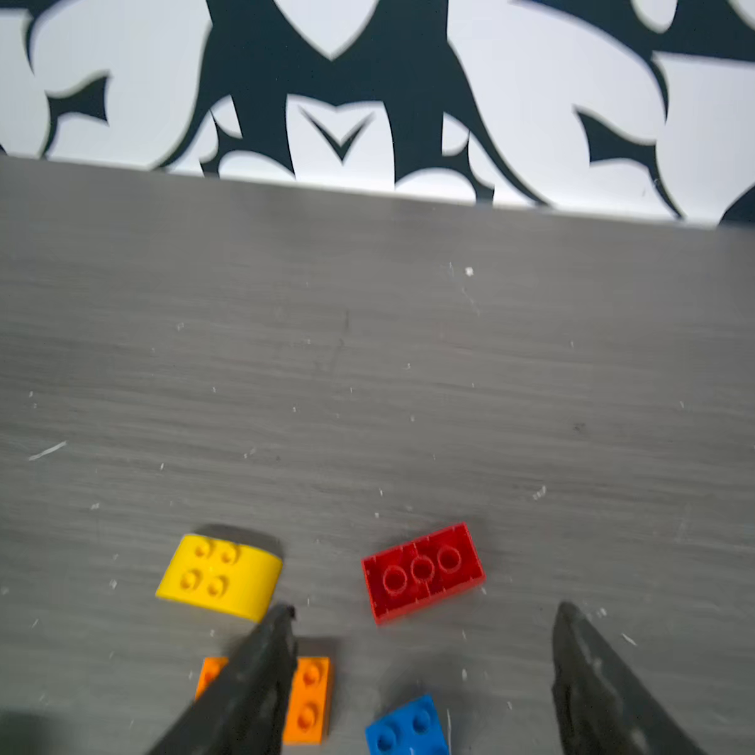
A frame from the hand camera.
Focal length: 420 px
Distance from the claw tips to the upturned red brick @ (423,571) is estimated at 14.3 centimeters.
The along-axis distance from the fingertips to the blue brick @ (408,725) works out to 4.2 centimeters.
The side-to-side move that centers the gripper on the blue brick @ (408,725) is 1.0 centimeters left.
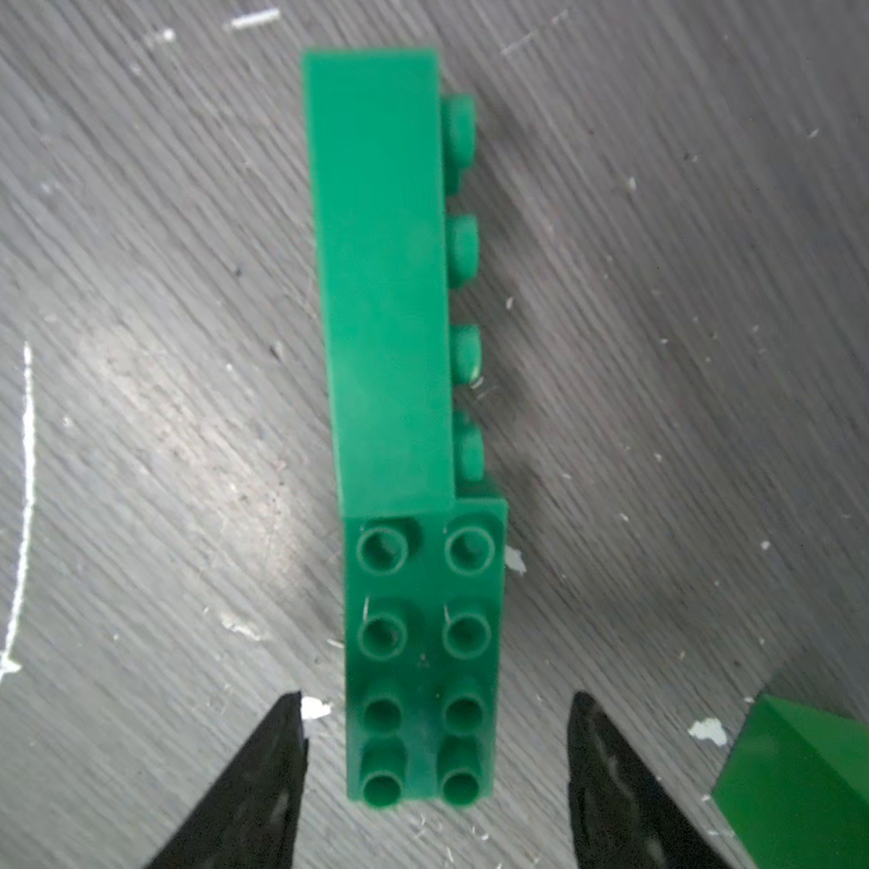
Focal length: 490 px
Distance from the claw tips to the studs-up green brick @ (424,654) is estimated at 1.5 centimeters.
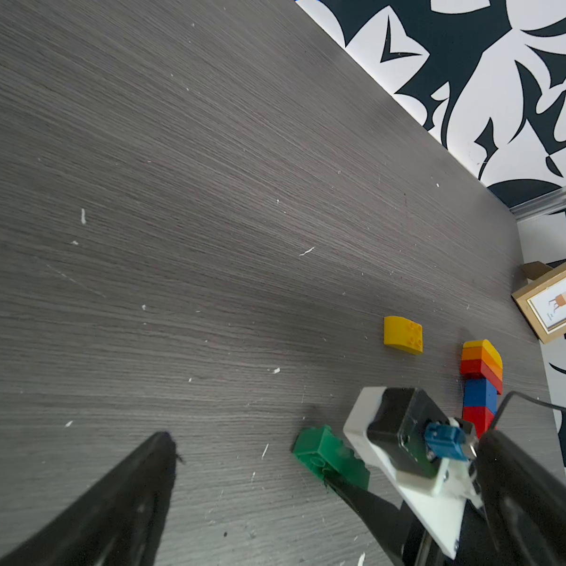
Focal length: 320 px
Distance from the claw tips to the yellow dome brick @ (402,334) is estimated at 29.2 centimeters.
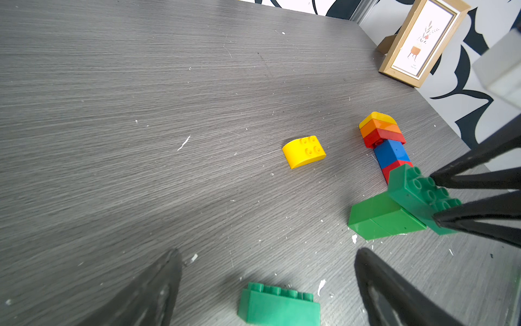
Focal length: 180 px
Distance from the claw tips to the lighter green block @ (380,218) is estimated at 16.1 centimeters.
